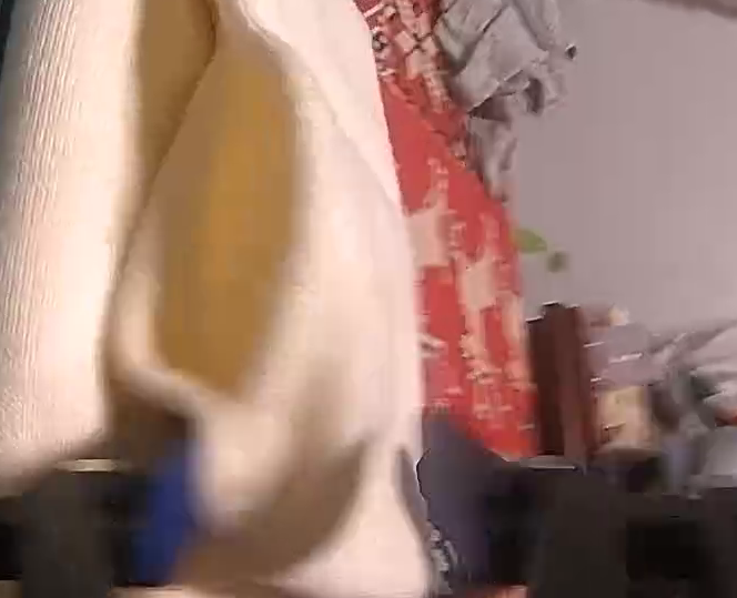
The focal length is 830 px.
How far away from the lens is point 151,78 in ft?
0.61

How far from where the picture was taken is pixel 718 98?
4.552 feet

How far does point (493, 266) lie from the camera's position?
61.1 centimetres

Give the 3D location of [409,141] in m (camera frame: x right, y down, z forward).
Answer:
(0.024, -0.092, 0.477)

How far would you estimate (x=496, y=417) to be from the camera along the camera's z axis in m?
0.55

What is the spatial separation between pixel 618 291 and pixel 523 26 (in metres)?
0.86

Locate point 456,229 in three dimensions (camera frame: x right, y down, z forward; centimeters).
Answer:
(5.8, -4.6, 54.2)

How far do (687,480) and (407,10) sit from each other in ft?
2.07

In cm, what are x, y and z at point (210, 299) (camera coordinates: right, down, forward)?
(-3.2, 0.0, 16.5)

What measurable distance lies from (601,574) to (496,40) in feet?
1.85

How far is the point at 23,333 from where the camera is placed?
0.15 m

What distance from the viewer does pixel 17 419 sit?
14.6cm

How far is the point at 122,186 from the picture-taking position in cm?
17.5

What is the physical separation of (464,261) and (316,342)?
1.283 feet

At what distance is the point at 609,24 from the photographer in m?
1.48

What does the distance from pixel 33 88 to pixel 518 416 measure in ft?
1.66

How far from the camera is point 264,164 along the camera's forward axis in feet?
0.56

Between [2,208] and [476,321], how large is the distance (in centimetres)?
42.2
